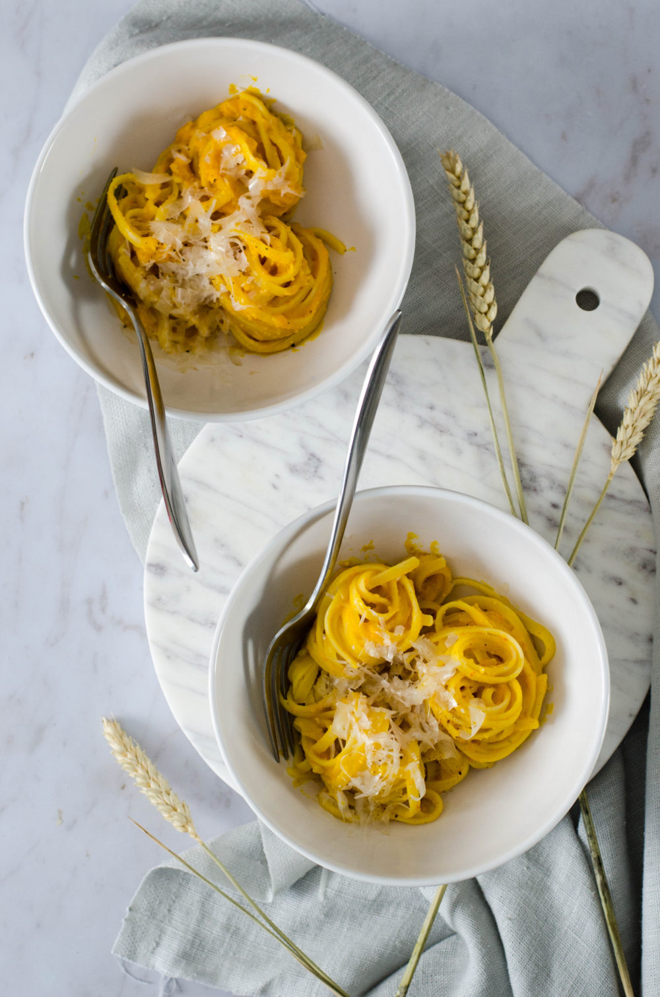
> Depth to the yellow linguine pasta at pixel [411, 688], please. In centimeters, please. A rough figure will do.
49
> Depth to the wheat stem at pixel [482, 287], please. In centimeters, please. A rough figure will do.
53
> Depth to the silver fork at pixel [342, 510], please. In centimeters, please. A rough figure will do.
47
> Depth to the spot at [216, 78], please. In centimeters, please. A rough figure will do.
51
> Depth to the spot at [575, 111], please. In centimeters, please. A rough figure will do.
59
> Depth to the spot at [430, 411], please. In centimeters, please. A rough figure will do.
54
